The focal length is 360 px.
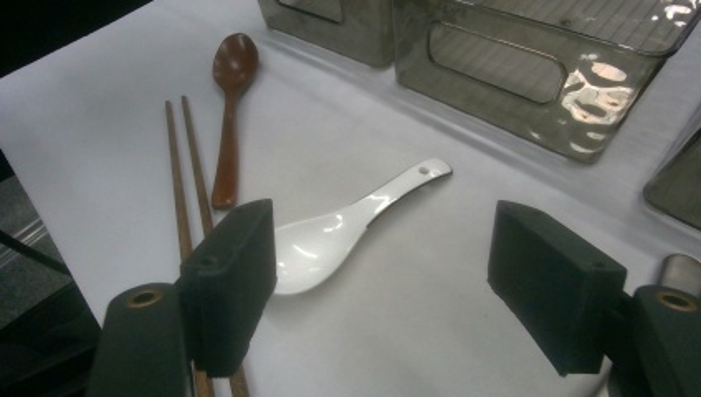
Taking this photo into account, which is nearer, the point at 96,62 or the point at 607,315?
the point at 607,315

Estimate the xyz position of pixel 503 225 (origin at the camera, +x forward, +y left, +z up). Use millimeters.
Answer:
(92, -39, -7)

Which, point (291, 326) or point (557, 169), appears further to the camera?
point (557, 169)

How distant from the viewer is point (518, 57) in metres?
0.192

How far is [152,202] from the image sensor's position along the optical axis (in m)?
0.248

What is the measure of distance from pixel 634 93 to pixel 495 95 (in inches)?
2.72

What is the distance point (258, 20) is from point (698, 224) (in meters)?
0.377

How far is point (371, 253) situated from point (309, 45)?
0.704 feet

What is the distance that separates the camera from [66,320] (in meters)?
0.299

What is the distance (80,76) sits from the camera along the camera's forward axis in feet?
1.152

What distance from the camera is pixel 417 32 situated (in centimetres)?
22.8

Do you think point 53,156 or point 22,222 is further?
point 22,222

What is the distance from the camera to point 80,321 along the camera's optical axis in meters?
0.271

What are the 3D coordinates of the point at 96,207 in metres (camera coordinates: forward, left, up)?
(0.253, 0.180, -0.006)

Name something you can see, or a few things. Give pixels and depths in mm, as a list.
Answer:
- white spoon [331,237]: 199 mm
- brown spoon [227,106]: 282 mm

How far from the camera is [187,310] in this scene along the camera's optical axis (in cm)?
6.9

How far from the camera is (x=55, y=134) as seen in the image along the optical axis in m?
0.307

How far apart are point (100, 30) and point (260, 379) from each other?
1.400 feet
